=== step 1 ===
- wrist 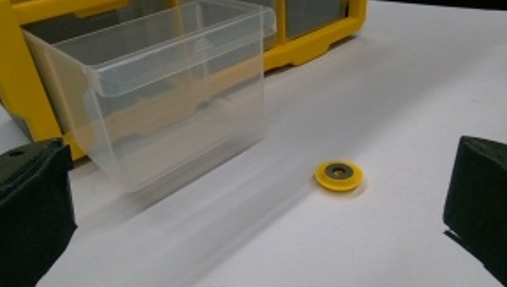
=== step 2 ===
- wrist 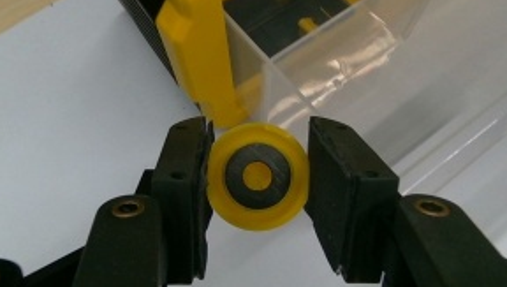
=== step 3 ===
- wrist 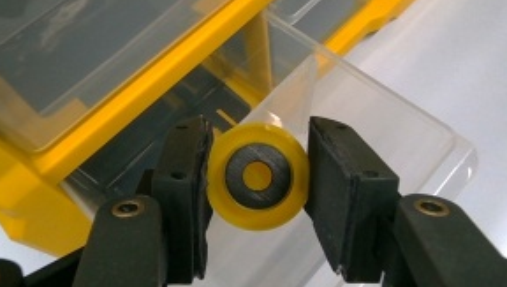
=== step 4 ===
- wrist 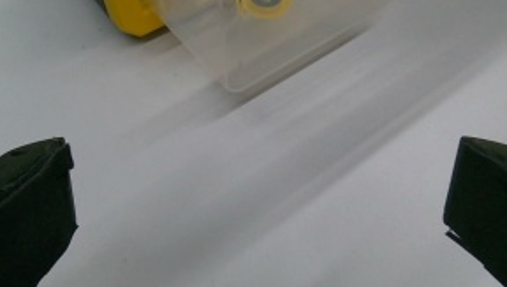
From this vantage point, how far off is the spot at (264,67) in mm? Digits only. 201
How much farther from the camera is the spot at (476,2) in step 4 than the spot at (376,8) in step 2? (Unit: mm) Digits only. 77
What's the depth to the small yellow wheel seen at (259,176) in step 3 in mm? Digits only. 93
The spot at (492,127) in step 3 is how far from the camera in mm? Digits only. 258
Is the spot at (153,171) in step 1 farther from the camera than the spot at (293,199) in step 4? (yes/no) yes
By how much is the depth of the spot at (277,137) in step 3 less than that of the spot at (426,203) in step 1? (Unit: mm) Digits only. 135
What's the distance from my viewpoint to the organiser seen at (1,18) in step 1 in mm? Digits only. 216
